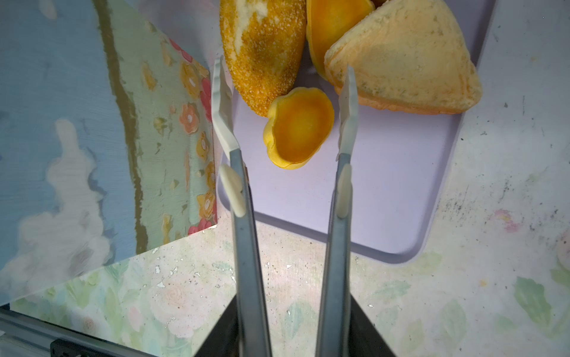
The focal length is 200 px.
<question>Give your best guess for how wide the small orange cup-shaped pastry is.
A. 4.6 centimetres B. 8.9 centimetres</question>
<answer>B</answer>
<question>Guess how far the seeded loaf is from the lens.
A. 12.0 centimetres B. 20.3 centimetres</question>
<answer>B</answer>
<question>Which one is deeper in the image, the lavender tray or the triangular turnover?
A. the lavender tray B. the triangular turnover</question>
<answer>A</answer>
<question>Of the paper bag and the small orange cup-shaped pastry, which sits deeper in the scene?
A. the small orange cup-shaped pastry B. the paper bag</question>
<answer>A</answer>
